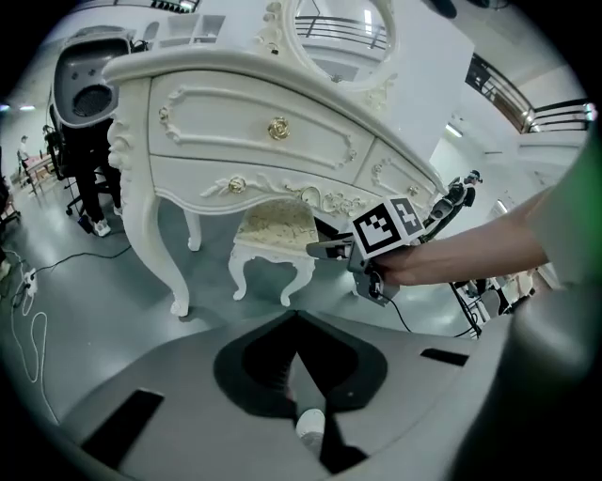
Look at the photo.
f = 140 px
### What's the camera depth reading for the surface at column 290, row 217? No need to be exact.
44 cm

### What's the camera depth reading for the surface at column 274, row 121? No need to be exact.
16 cm

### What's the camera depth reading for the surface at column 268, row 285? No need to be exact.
73 cm

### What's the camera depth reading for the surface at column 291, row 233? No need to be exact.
42 cm

